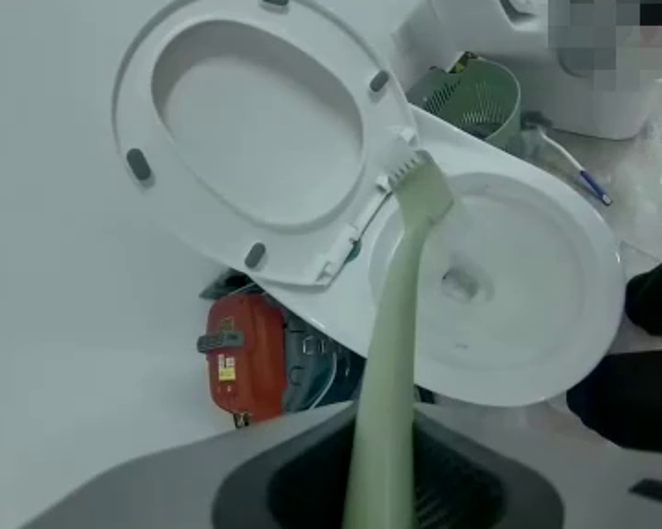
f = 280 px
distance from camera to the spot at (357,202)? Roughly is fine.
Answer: approx. 46 centimeters
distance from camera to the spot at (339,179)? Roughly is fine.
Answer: approx. 42 centimeters
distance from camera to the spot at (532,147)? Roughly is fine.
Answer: approx. 71 centimeters
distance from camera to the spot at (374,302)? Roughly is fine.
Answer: approx. 44 centimeters
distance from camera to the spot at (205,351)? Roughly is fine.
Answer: approx. 60 centimeters
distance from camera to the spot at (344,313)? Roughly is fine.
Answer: approx. 46 centimeters
